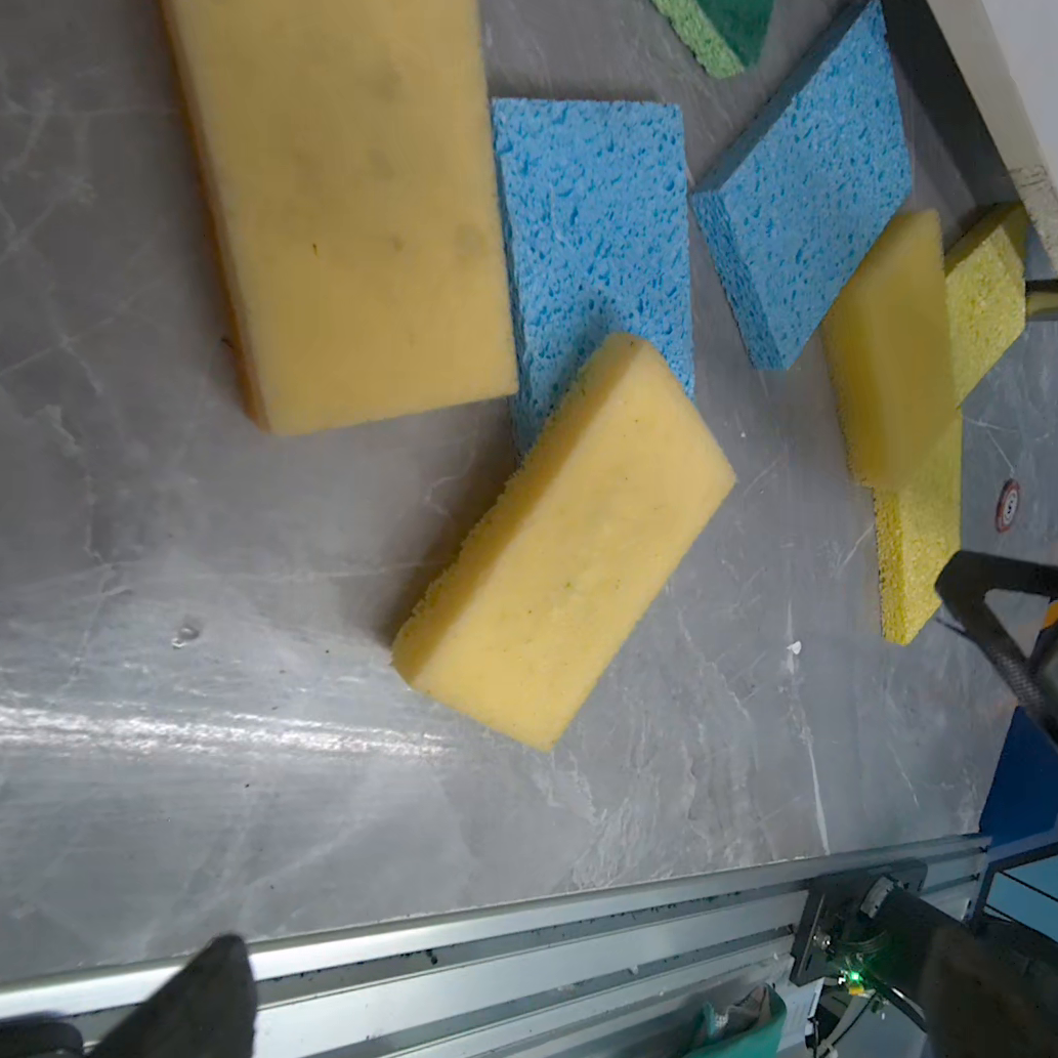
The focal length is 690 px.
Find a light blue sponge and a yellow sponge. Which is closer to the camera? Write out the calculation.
Light blue sponge: pixel (797, 201), depth ≈ 27.0 cm
Yellow sponge: pixel (517, 628), depth ≈ 20.7 cm
Compare the depths: 20.7 < 27.0
Closer to the camera: yellow sponge
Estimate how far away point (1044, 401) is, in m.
0.558
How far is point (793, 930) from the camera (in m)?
0.459
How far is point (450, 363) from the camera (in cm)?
18.2
